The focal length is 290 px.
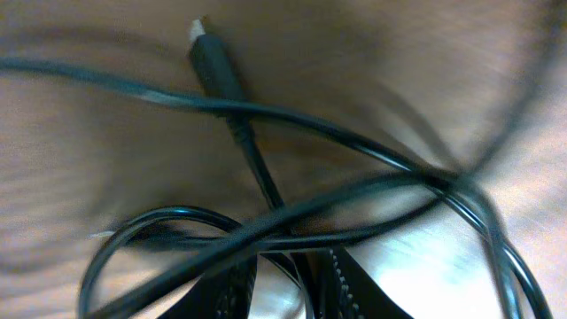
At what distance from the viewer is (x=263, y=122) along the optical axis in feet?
0.291

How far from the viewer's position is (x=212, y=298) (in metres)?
0.060

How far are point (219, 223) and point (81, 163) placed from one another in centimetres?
5.0

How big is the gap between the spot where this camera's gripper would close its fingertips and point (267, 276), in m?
0.010

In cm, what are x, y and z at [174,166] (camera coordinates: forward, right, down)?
(9.4, -3.6, 0.2)

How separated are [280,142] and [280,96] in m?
0.014

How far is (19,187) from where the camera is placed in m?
0.099

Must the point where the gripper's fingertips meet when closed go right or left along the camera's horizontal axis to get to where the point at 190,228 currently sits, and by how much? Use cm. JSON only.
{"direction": "left", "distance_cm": 3.1}

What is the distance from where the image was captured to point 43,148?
9.5cm

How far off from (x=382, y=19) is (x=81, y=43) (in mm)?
90

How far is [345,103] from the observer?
86 millimetres

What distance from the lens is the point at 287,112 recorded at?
0.287 feet

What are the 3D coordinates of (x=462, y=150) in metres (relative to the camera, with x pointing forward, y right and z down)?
(0.086, 0.053, -0.003)

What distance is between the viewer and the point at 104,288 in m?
0.105

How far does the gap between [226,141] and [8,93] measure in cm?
7.3

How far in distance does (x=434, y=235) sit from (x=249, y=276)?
2.41 inches

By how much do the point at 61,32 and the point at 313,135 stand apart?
83 millimetres

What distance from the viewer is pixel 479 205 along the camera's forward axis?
3.52 inches

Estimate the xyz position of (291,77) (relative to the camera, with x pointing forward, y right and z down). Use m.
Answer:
(0.086, 0.002, -0.024)

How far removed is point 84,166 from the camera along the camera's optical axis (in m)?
0.095

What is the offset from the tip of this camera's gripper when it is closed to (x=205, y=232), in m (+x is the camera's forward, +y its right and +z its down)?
(0.003, -0.026, -0.009)

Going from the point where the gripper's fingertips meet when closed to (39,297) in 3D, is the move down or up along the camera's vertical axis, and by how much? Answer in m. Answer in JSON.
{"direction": "down", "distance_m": 0.018}
